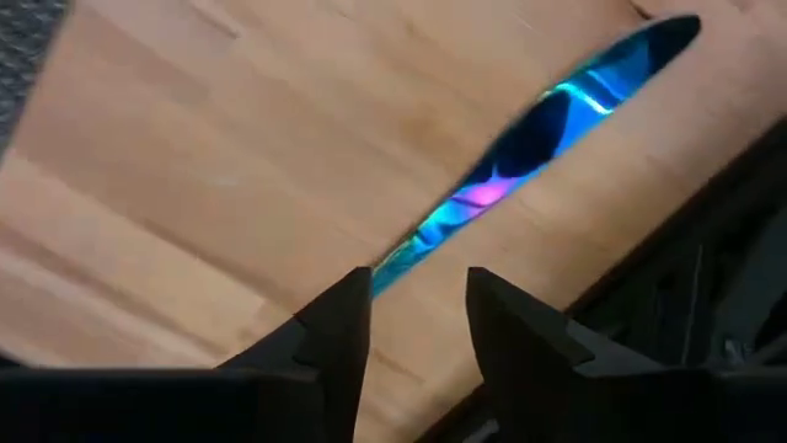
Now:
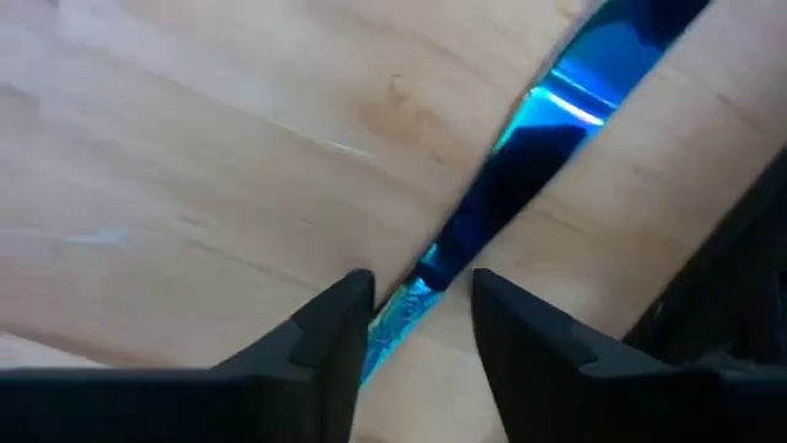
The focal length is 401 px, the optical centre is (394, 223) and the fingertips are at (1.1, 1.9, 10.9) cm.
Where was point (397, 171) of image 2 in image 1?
[413, 161]
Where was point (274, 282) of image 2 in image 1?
[320, 223]
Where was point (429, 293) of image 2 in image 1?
[424, 251]
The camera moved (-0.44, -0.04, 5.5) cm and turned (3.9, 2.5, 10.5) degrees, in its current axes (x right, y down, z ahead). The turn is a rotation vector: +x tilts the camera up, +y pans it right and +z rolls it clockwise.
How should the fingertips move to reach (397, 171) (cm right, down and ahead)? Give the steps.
Same point in image 1: (413, 161)
Lens distortion: small
With the camera's turn undone = (413, 161) rotated by (-3.9, -2.5, -10.5) degrees = (386, 188)
Disparity in y = 188 - 171 = 17 px
Pixels from centre = 188 - 223 = -35 px
Depth = (focal length * move down - pixels from centre * move ahead) / disparity = (401 * (-0.04) - (-35) * 5.5) / 17 = (-16.04 - (-192.5)) / 17 = 176.46 / 17 = 10.4 cm
Right of the camera = (x - centre x) * depth / focal length = (397 - 394) * 10.4 / 401 = 0.1 cm
Down from the camera = (y - centre y) * depth / focal length = (171 - 223) * 10.4 / 401 = -1.3 cm
Offset = (right, down, depth) - fingertips = (0.1, -1.3, 10.4) - (1.1, 1.9, 10.9) = (-1.0, -3.2, -0.5) cm
Between the fingers? no
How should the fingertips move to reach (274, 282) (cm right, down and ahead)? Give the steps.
Same point in image 1: (320, 223)
Lens distortion: small
With the camera's turn undone = (320, 223) rotated by (-3.9, -2.5, -10.5) degrees = (305, 266)
Disparity in x = 305 - 274 = 31 px
Pixels from centre = 305 - 394 = -89 px
Depth = (focal length * move right - pixels from centre * move ahead) / disparity = (401 * (-0.44) - (-89) * 5.5) / 31 = (-176.44 - (-489.5)) / 31 = 313.06 / 31 = 10.1 cm
Right of the camera = (x - centre x) * depth / focal length = (274 - 394) * 10.1 / 401 = -3.0 cm
Down from the camera = (y - centre y) * depth / focal length = (282 - 223) * 10.1 / 401 = 1.5 cm
Offset = (right, down, depth) - fingertips = (-3.0, 1.5, 10.1) - (1.1, 1.9, 10.9) = (-4.1, -0.4, -0.8) cm
Between the fingers? maybe
